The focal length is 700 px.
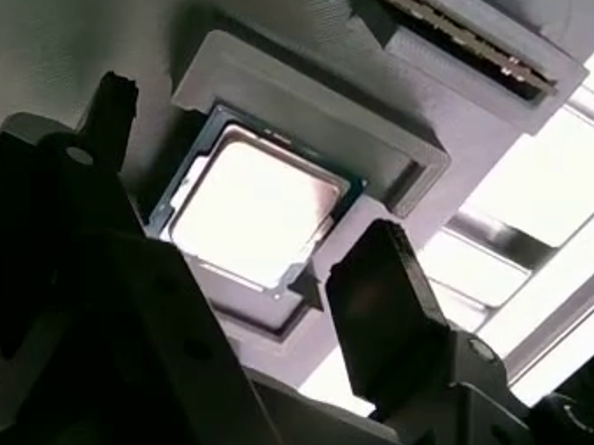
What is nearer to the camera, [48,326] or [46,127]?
[48,326]

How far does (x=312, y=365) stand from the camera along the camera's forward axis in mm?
196

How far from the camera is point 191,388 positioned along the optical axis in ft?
0.24

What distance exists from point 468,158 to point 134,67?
7.8 cm

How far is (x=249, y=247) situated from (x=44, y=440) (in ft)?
0.30

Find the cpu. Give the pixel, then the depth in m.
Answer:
(256, 209), 0.149 m

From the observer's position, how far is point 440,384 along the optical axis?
11.6 centimetres

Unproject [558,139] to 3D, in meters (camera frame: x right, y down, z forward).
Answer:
(0.061, -0.020, 0.174)

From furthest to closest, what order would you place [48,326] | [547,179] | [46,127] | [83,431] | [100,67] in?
[547,179] → [100,67] → [46,127] → [48,326] → [83,431]

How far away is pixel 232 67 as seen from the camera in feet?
0.44

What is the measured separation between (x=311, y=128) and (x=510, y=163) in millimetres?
57

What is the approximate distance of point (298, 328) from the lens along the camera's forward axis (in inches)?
6.72

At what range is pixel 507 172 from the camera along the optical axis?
0.18m

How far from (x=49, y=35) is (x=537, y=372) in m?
0.17

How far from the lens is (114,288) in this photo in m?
0.08

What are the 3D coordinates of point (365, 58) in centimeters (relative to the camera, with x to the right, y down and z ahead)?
(1.4, -3.4, 14.8)

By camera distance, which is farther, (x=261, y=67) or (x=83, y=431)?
(x=261, y=67)

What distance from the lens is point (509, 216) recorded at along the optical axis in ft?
0.61
